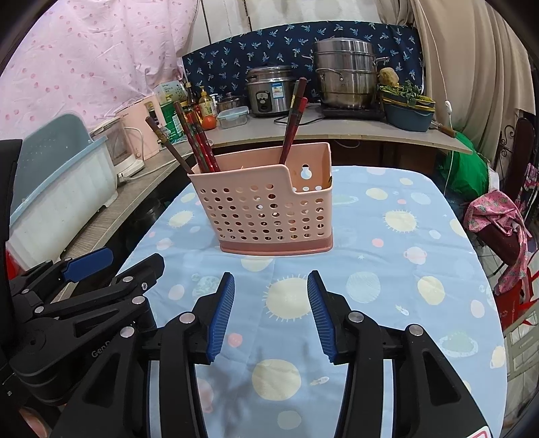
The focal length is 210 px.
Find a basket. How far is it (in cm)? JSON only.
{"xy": [262, 207], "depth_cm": 26.7}
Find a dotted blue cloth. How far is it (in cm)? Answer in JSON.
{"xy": [403, 262], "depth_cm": 25.8}
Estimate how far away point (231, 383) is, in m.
0.184
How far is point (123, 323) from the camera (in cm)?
6.8
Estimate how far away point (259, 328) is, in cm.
23.5
